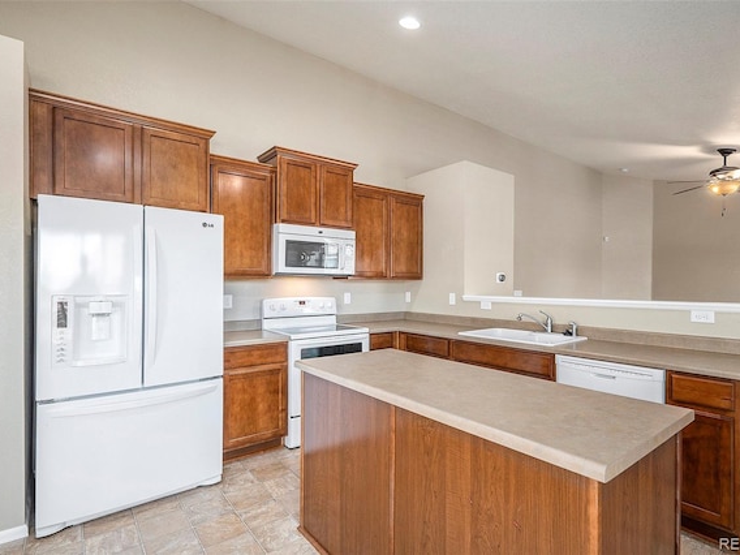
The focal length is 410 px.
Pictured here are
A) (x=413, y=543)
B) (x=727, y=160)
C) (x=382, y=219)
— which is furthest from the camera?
(x=727, y=160)

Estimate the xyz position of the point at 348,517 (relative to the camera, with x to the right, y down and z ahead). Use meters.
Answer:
(-0.09, 1.02, 1.77)

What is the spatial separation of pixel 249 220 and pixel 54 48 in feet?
5.51

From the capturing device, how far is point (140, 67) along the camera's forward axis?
3.25m

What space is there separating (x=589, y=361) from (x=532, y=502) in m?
1.73

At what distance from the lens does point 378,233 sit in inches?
168

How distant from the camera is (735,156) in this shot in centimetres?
534

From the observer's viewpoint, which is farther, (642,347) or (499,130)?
(499,130)

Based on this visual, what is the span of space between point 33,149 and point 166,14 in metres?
1.68

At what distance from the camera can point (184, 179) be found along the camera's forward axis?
2914mm

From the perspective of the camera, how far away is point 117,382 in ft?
7.85

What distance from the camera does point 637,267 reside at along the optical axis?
712 centimetres

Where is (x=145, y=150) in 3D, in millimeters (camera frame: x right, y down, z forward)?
(-1461, -828, 2759)

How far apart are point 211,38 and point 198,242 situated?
2036 millimetres

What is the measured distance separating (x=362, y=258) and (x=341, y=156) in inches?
44.0

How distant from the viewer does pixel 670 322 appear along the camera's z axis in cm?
266

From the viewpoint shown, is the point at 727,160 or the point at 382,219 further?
the point at 727,160

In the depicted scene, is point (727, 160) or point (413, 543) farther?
point (727, 160)

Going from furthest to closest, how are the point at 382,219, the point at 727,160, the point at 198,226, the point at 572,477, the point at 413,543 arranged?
1. the point at 727,160
2. the point at 382,219
3. the point at 198,226
4. the point at 413,543
5. the point at 572,477

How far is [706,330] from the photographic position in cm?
250

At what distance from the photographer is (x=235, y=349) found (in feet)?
9.89

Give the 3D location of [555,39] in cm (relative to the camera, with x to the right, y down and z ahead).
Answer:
(150, -192, 328)

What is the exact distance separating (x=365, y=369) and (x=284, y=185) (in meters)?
2.10
